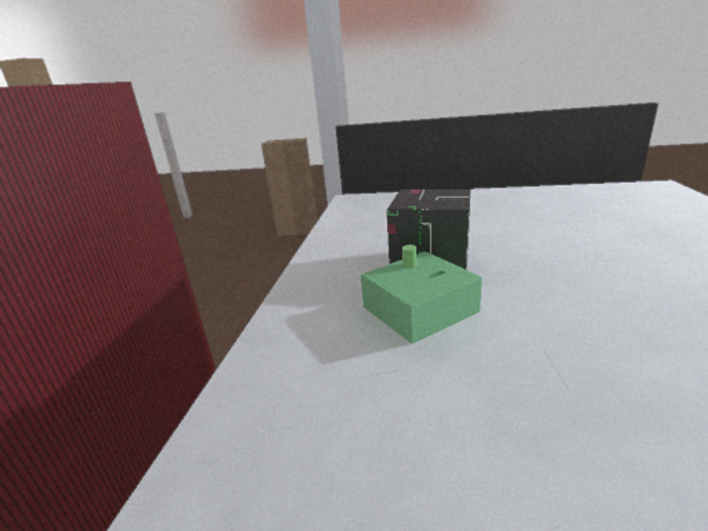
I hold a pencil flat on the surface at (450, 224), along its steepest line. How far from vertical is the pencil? 0°
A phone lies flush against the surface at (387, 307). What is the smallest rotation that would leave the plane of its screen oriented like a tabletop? 90°
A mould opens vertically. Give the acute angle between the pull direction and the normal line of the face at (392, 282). 0°
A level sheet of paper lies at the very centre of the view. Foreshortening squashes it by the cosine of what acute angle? 65°
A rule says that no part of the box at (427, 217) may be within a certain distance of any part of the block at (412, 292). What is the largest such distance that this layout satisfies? 0.005 m
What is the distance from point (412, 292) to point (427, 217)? 0.094 m
